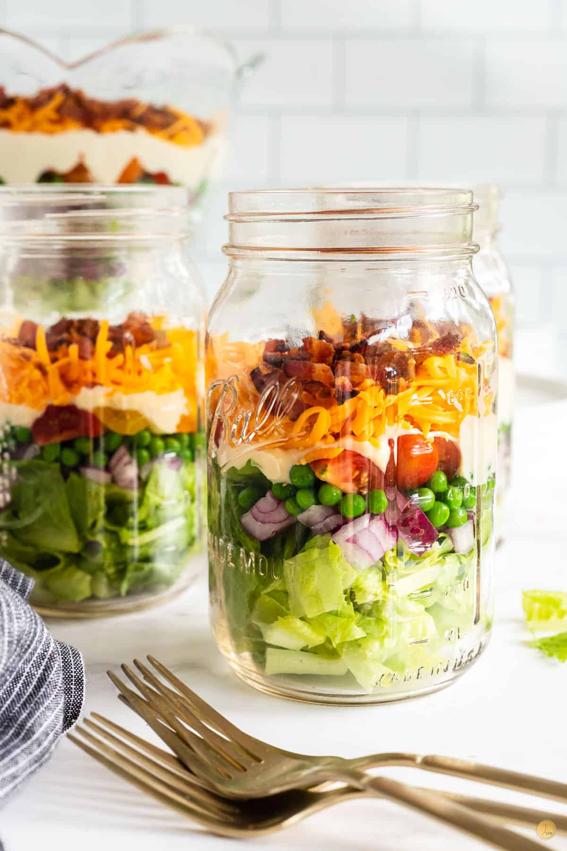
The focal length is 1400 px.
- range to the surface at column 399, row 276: 49.4 centimeters
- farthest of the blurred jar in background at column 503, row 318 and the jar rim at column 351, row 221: the blurred jar in background
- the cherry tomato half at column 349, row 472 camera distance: 48.1 centimeters
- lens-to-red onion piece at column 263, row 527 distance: 49.1 centimeters
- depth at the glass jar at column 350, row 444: 48.0 centimeters
